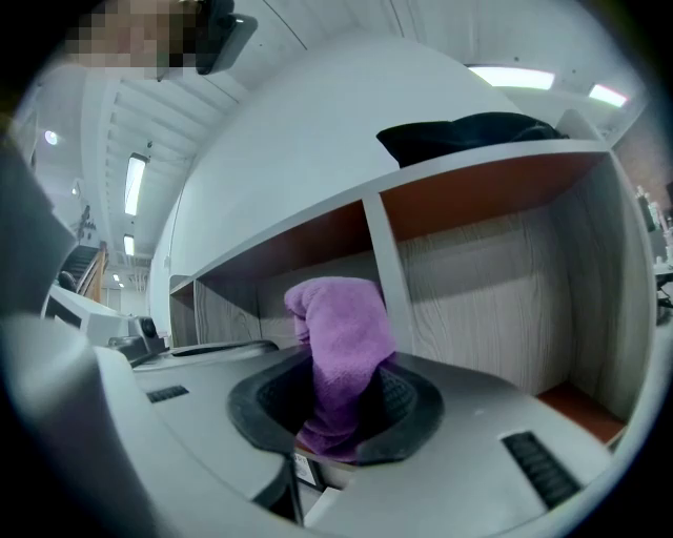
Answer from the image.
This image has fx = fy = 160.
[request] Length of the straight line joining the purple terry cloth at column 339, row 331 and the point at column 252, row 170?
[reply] Approximately 53.6 cm.
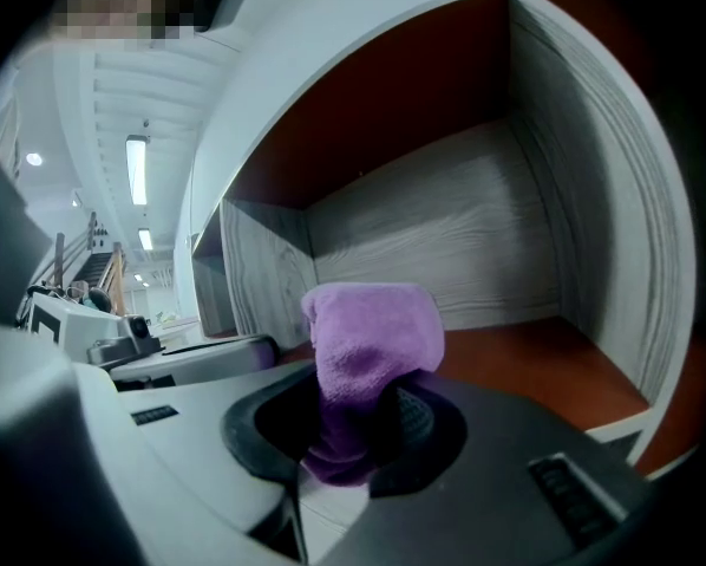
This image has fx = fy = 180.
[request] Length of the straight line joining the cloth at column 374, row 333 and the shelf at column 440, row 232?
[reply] Approximately 13.8 cm.
